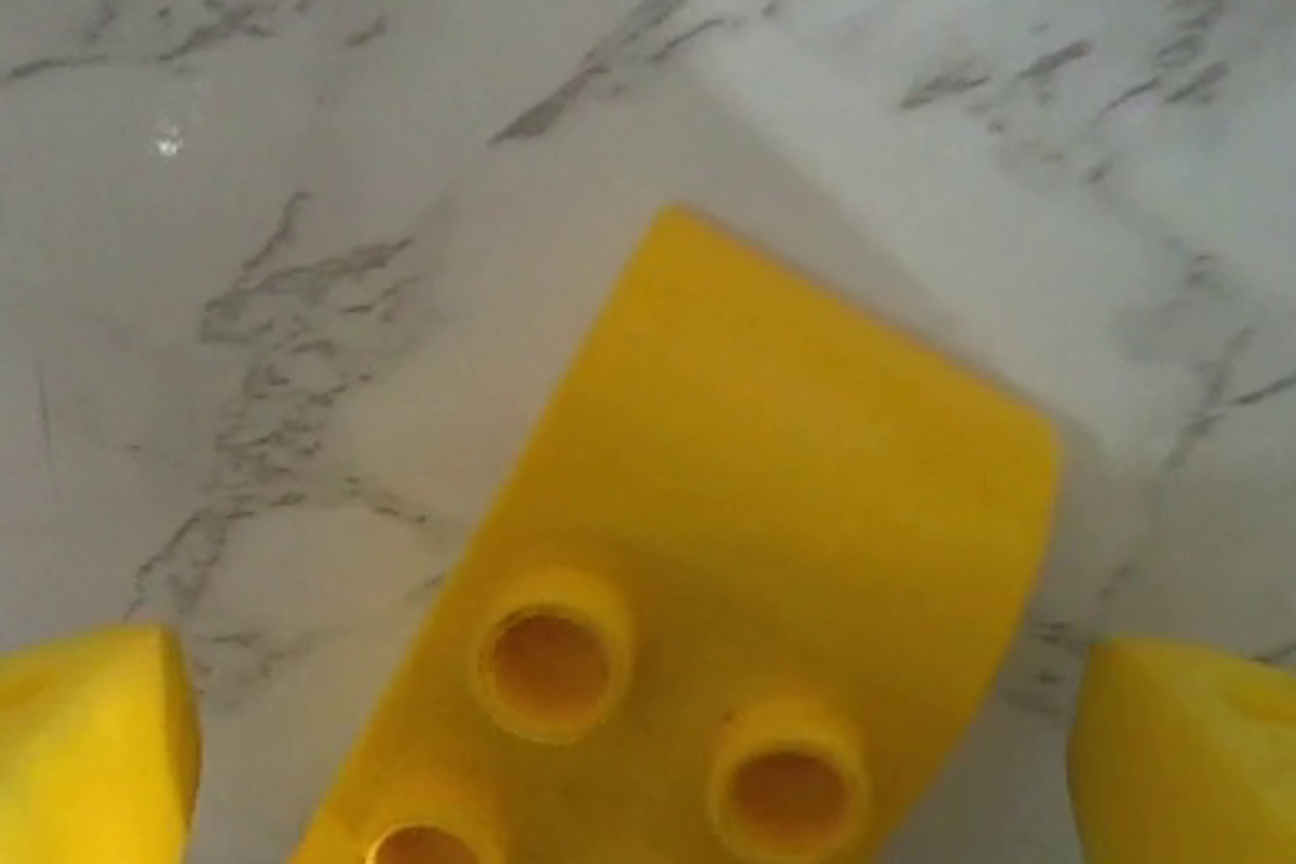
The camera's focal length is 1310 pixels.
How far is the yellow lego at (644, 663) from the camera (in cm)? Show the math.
Physical span ≈ 3.2 cm
Edge pixels: (463, 560), (902, 811)
Span in the image = √((902 − 463)² + (811 − 560)²) = 506 px
Distance = focal length × physical span / span in the image = 1310 × 3.2 / 506 = 8.3 cm
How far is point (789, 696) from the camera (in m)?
0.081
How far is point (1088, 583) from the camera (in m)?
0.095
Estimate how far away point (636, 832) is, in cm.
8.3
